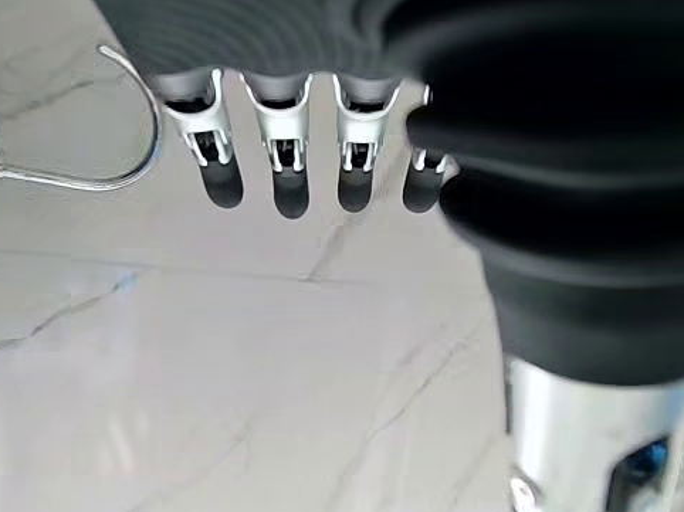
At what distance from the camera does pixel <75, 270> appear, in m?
0.771 m

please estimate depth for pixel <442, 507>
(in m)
1.260 m

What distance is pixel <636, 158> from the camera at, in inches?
1.8 in

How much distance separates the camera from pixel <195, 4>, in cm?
6.7 cm

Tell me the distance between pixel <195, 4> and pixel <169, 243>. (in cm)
83.8 cm

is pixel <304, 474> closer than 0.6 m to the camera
No

